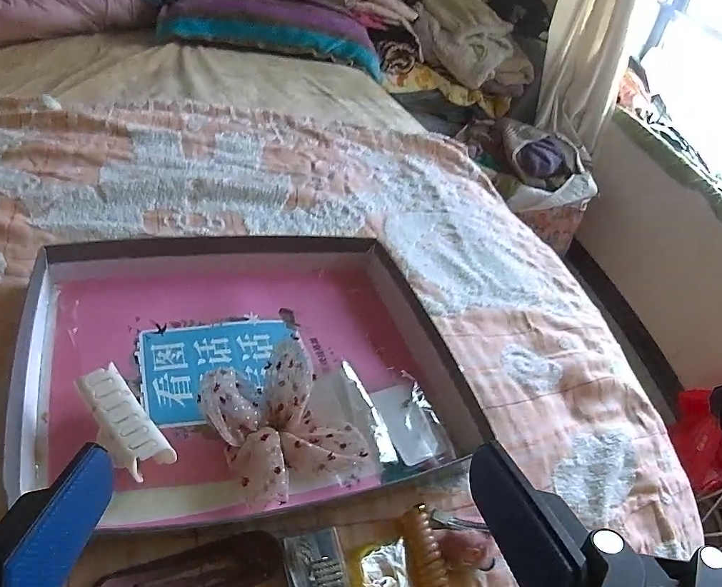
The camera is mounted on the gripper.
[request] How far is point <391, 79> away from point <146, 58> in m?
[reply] 0.96 m
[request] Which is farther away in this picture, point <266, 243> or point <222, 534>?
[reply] point <266, 243>
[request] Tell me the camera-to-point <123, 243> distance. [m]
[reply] 0.31 m
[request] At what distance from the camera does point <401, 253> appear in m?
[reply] 0.48 m
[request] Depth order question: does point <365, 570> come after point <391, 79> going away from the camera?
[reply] nope
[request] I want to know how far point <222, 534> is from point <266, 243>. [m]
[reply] 0.24 m
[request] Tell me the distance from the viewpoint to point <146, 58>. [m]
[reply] 0.78 m
